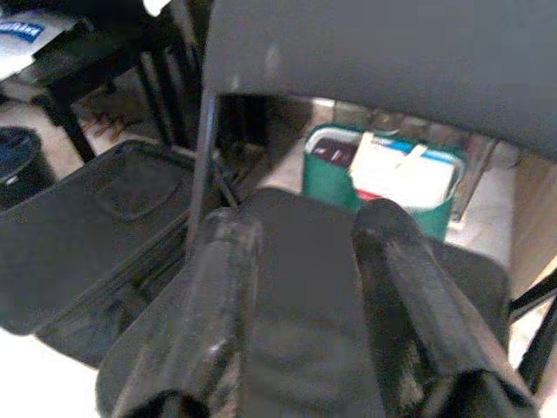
please estimate depth for the green container at x=383, y=173
(Unit: mm) A rough figure will do.
It's about 820 mm away.
Given the spot at x=479, y=51 and the spot at x=97, y=167, return the one closer to the camera.
Closer: the spot at x=479, y=51
I'd like the distance from the camera to the spot at x=69, y=320. (Unit: mm) A rough figure will do.
About 604 mm.
Tell me the distance from the viewpoint to the spot at x=294, y=401. (Unit: mm) A rough figure will do.
332 mm.
Kindly provide the distance between the spot at x=516, y=168 and the spot at x=69, y=320. (Unit: mm) A rough figure will do.
1290 mm
The spot at x=520, y=262 vs the spot at x=516, y=168, which is nearer the lens?
The spot at x=520, y=262 is closer to the camera.
How far is the spot at x=494, y=242 from me, looking through this camera, in mm? A rough figure will do.
Depth: 962 mm.
Kindly provide the distance between the spot at x=97, y=167 and the green container at x=383, y=173. (Unit: mm) A rough figure will do.
It's about 684 mm.
